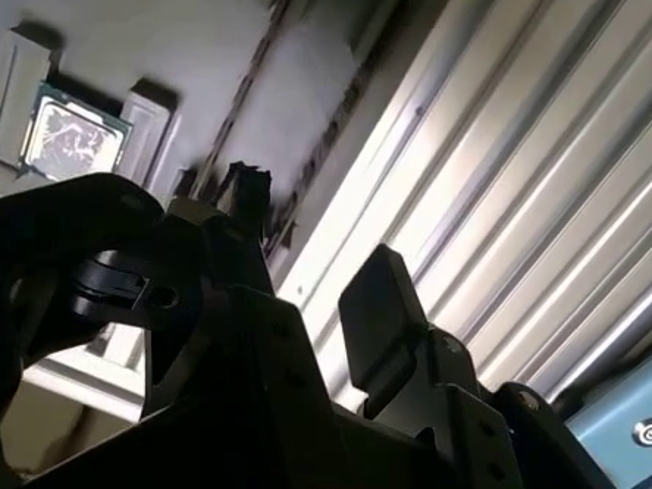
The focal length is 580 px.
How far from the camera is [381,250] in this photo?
0.146 meters

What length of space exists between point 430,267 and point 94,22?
171 mm

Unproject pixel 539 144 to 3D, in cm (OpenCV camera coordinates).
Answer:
(8.6, -4.0, 24.0)

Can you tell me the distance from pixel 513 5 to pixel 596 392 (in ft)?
0.605

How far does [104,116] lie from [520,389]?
177 millimetres

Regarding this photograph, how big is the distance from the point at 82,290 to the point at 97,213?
0.51 inches

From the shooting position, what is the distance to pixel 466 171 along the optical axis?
246 mm

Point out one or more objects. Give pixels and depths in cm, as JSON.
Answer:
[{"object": "ram", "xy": [260, 58], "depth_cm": 21.6}]

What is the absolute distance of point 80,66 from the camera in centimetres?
21.8

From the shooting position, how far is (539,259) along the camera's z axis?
0.870ft

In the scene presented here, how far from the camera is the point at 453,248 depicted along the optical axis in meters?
0.263

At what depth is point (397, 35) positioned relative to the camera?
199mm

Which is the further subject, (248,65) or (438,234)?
(438,234)

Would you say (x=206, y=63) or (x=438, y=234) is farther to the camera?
(x=438, y=234)

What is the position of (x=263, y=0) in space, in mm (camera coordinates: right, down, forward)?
(-22, -86, 207)

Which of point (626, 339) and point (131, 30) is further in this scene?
point (626, 339)

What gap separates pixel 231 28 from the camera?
21.2cm

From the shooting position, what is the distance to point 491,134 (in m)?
0.238
